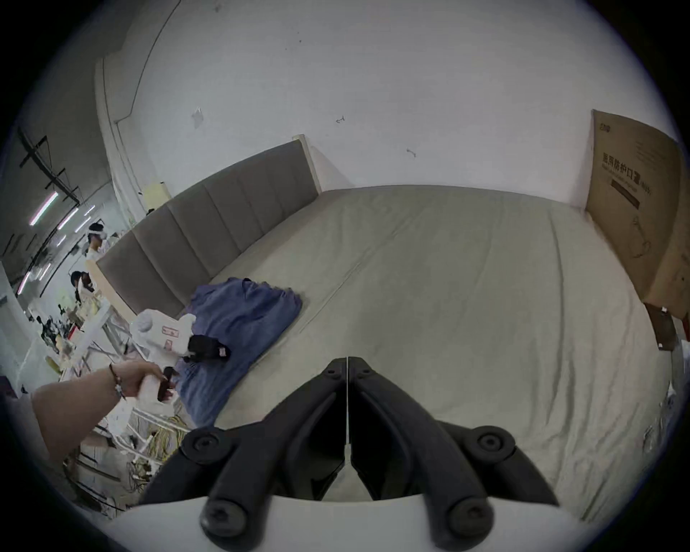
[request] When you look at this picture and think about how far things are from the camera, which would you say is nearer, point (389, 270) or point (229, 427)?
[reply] In the comparison between point (389, 270) and point (229, 427), the closer to the camera is point (229, 427).
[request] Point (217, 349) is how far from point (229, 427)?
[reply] In the real scene, point (229, 427) and point (217, 349) are separated by 6.3 inches, point to point.
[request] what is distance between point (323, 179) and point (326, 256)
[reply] Taking depth into account, point (323, 179) and point (326, 256) are 30.6 inches apart.
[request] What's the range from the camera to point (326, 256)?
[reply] The distance between the lens and point (326, 256) is 23.5 inches.
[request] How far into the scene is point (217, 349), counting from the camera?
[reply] The depth at point (217, 349) is 13.9 inches.
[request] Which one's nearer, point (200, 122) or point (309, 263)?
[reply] Looking at point (200, 122) and point (309, 263), what sits nearer the lens is point (309, 263).
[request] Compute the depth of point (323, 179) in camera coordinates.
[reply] Point (323, 179) is at a depth of 45.6 inches.
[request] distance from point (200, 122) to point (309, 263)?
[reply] distance from point (200, 122) to point (309, 263) is roughly 75.3 inches
